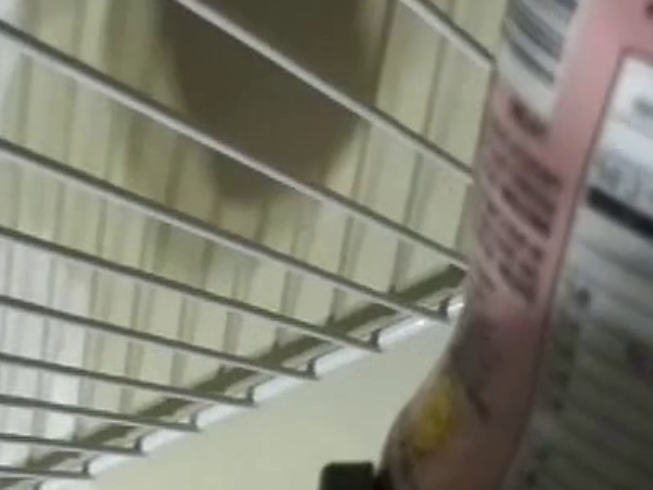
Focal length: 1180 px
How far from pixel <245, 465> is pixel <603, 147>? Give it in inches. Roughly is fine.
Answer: I get 13in.
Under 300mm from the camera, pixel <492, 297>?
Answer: Yes.
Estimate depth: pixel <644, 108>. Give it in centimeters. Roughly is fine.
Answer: Depth: 10cm.
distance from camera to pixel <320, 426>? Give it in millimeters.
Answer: The camera is 406mm from pixel <320, 426>.
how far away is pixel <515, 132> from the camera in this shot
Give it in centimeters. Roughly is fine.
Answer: Maybe 11cm.
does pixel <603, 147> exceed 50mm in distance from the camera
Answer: Yes.
